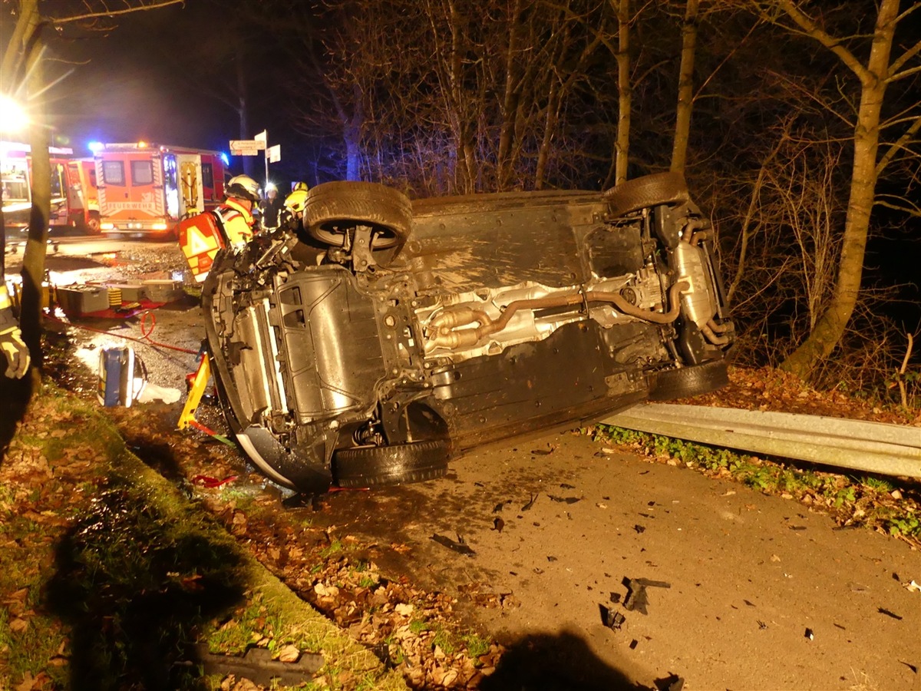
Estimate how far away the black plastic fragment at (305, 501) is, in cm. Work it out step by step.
Endpoints: (281, 500), (322, 503)
True span ≈ 29.2 cm
Span in pixels = √((322 - 281)² + (503 - 500)²) = 41 px
Focal length ≈ 660 px
Depth = focal length × true span / span in pixels = 660 × 29.2 / 41 = 470.0 cm
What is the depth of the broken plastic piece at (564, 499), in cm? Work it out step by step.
Endpoints: (549, 498), (580, 500)
True span ≈ 22.2 cm
Span in pixels = √((580 - 549)² + (500 - 498)²) = 31 px
Depth = focal length × true span / span in pixels = 660 × 22.2 / 31 = 472.6 cm
